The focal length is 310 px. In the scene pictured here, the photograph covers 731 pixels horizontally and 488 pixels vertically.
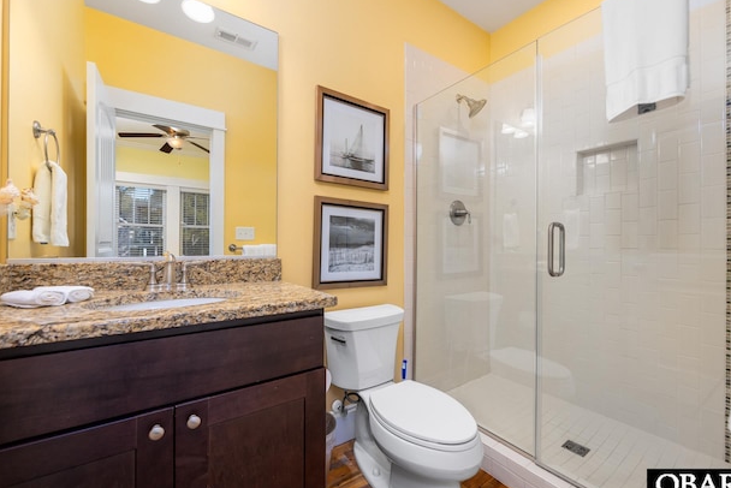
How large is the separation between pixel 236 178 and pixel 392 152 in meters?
0.94

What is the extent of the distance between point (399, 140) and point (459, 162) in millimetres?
444

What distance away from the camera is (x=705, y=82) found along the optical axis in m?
1.44

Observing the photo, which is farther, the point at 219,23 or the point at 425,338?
the point at 425,338

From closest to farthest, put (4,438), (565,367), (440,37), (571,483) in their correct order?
(4,438) < (571,483) < (565,367) < (440,37)

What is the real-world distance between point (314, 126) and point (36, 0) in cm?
104

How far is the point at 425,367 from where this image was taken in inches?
80.5

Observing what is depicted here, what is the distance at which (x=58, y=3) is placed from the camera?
3.50ft

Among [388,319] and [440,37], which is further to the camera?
[440,37]

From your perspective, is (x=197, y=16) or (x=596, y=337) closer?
(x=197, y=16)

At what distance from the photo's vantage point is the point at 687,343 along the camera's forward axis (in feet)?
4.98

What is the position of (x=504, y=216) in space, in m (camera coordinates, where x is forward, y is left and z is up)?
(2.02, -0.88, 0.17)

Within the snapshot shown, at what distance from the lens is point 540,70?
1841 millimetres

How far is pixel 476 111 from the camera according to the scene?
81.3 inches

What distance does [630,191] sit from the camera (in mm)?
1682

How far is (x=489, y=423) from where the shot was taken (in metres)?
1.74

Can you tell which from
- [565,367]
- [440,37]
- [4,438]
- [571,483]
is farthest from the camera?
[440,37]

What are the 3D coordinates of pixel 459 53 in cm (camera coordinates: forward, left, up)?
(227, -68, 138)

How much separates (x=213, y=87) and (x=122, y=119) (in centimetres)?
38

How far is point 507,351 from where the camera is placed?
6.50 ft

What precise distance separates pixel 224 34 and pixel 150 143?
59cm

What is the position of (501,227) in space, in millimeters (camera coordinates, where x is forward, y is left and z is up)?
(2033, -874, 106)

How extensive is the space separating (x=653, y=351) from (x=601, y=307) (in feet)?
0.93
